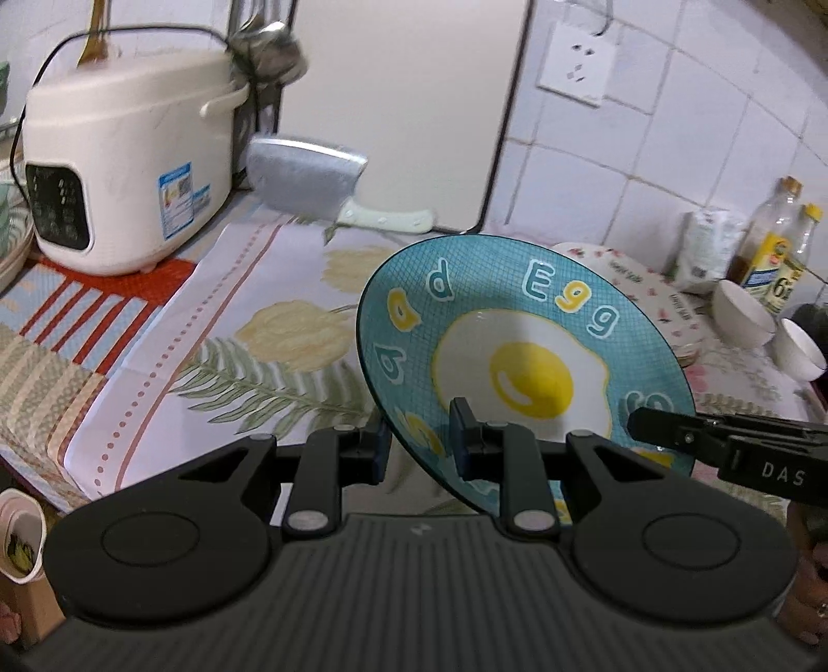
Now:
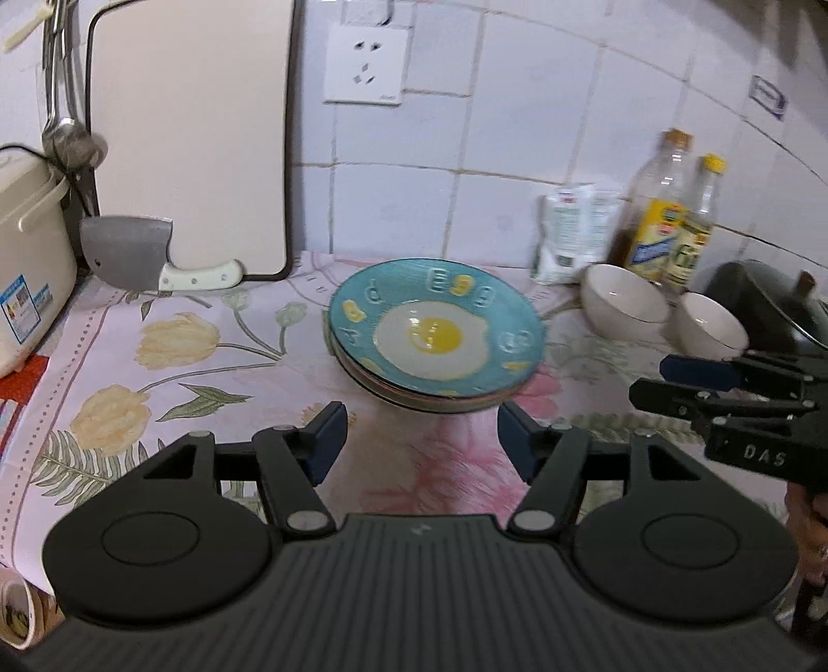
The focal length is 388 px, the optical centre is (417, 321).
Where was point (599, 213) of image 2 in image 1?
[726, 237]
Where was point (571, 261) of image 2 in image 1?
[703, 274]
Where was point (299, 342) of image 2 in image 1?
hidden
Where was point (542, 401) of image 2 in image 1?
[697, 379]
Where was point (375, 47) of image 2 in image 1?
[589, 52]
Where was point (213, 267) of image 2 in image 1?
[404, 211]
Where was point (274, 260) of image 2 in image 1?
[466, 218]
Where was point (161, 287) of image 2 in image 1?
[340, 219]
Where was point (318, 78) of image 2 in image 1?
[536, 65]
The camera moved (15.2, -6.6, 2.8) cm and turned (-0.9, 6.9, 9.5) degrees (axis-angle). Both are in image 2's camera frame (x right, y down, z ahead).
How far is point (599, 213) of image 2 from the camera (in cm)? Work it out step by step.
Same point in image 1: (726, 237)
Lens distortion: too large to triangulate
Estimated depth ≈ 47.1 cm
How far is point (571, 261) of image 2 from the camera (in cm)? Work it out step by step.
Same point in image 1: (703, 274)
Lens distortion: too large to triangulate
Estimated depth ≈ 48.4 cm
